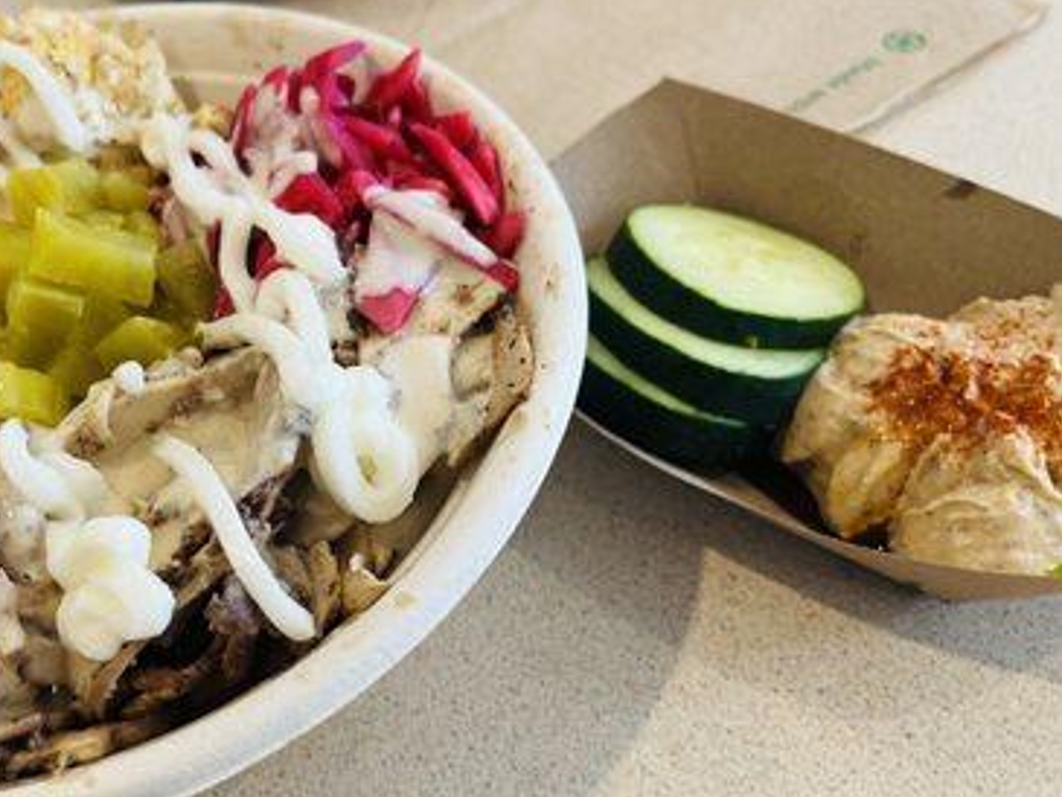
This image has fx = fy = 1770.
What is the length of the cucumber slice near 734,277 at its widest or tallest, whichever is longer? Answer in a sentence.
It's about 4.8 centimetres long.
